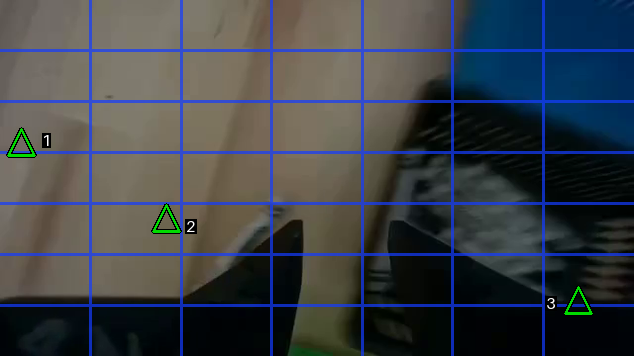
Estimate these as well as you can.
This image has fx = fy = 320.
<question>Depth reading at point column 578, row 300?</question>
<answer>18.4 centimetres.</answer>
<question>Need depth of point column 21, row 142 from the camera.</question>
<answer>16.4 centimetres.</answer>
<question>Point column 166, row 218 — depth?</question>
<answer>17.0 centimetres.</answer>
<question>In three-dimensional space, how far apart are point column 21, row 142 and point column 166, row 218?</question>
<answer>8.3 centimetres.</answer>
